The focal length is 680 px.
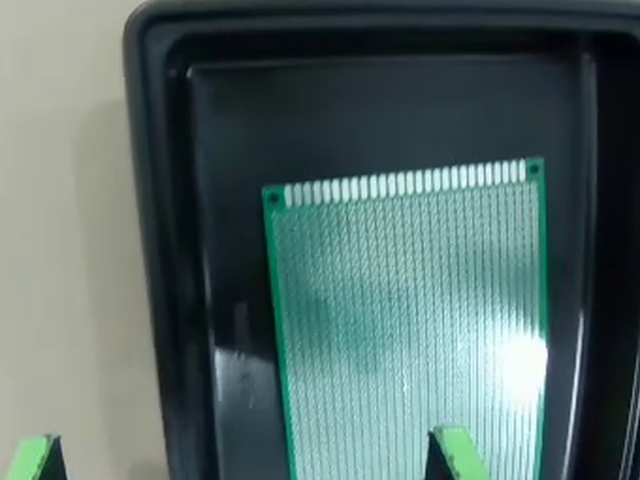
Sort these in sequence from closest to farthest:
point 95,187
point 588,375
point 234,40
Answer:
point 234,40, point 95,187, point 588,375

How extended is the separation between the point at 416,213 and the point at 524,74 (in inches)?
1.92

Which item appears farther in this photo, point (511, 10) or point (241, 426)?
point (241, 426)

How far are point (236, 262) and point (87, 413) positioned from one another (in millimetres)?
62

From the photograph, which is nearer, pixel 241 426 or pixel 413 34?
pixel 413 34

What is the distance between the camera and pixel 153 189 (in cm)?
14.0

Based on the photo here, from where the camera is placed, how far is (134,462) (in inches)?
7.34

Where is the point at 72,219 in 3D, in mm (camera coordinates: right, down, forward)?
(-65, -5, 170)

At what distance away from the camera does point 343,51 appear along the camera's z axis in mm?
165

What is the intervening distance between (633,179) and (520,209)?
33mm

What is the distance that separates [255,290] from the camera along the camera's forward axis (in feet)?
0.585

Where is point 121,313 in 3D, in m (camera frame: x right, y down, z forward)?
(-0.053, 0.020, 0.177)

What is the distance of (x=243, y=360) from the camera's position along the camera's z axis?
0.181 meters

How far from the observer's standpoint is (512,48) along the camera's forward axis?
0.171 m

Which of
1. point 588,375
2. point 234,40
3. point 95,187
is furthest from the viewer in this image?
point 588,375

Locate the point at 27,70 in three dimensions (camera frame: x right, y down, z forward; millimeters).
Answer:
(-75, -44, 160)

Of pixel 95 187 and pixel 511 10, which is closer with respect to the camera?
pixel 511 10

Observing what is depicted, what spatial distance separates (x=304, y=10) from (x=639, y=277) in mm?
114

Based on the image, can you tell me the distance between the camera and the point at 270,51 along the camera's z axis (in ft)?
0.518

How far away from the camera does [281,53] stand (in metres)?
0.161

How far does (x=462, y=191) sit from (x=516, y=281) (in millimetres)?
32

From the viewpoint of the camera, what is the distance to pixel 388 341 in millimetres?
188

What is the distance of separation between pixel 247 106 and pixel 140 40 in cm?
4.0
